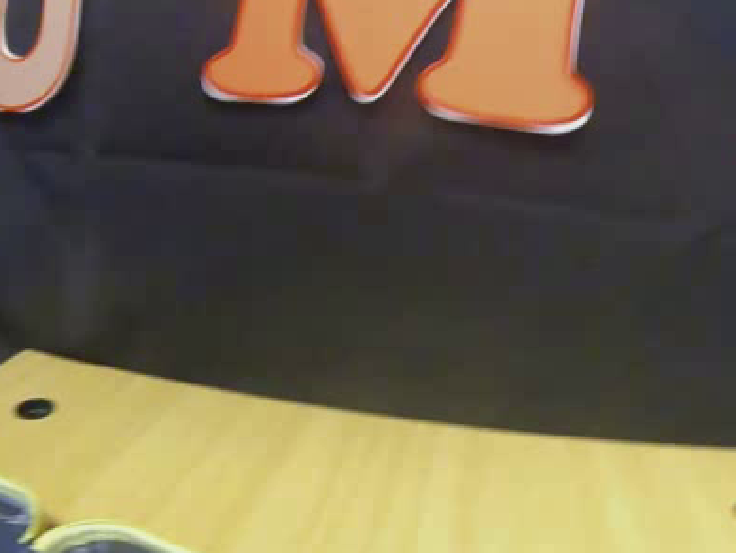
Measured from the camera, point (668,150) is 462 millimetres away.
The picture puts point (646,362) at a depth of 556 millimetres.
Of the two, point (627,243) and point (21,527), the one nearest the camera is point (21,527).
Measured in 3D, the distance from point (140,105) to point (21,527) is 443 millimetres.
Point (646,362) and point (543,396) are 115 millimetres apart.
Point (543,396) has a depth from the camera of 604 millimetres.
The scene depth at point (615,521) is 493 millimetres.
